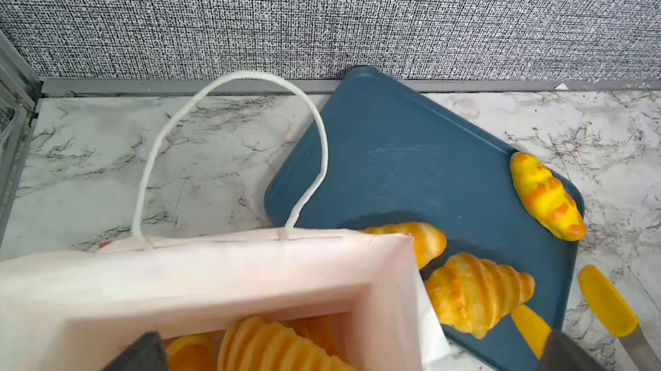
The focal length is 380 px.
Query: How distant is the striped croissant at (476, 289) from the gripper fingertips (m)? Return JSON.
Result: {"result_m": 0.333}
Query: what's the forward distance to the dark blue tray at (419, 166) from the fingertips along the gripper's axis
Use m. Return JSON.
Result: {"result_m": 0.372}
Query: How far across, left or right, is the dark blue tray at (419, 166) from the jaws (m)? Return JSON. Positive means right.
Result: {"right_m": 0.103}
